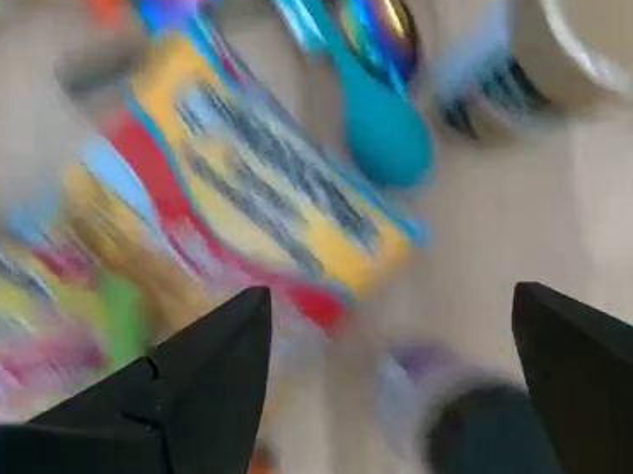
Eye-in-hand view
Given the gripper's current pointing direction, how far ahead of the fingertips is the dark-lidded jar at x=478, y=447? Tell me briefly. Close to 2.6 centimeters.
Is the dark-lidded jar at x=478, y=447 within 4 centimeters of the gripper's line of approach? Write 1 for yes and 0 for no. 0
How far should I advance the hand so its fingertips are level with the yellow packet at x=248, y=166? Tell me briefly. About 11.8 centimeters along the axis.
Check: the yellow packet at x=248, y=166 lies to the left of the end effector? Write 1 for yes and 0 for no. 1
